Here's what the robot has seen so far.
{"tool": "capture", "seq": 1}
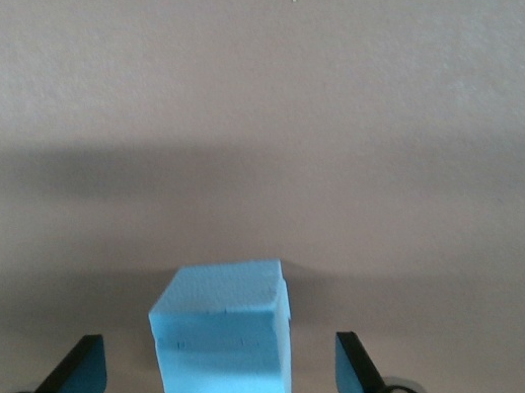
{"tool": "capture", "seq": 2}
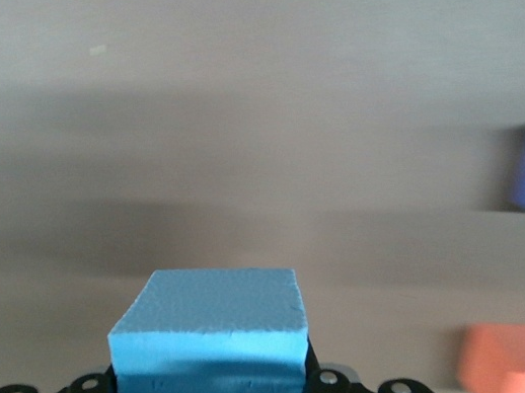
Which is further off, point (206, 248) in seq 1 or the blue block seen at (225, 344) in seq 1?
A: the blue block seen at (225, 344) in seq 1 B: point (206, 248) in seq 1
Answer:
B
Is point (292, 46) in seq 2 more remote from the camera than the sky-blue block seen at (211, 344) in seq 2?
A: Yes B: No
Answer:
A
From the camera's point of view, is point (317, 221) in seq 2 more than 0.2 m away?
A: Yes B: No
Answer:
A
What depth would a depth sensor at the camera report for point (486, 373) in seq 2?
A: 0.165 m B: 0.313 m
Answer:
B
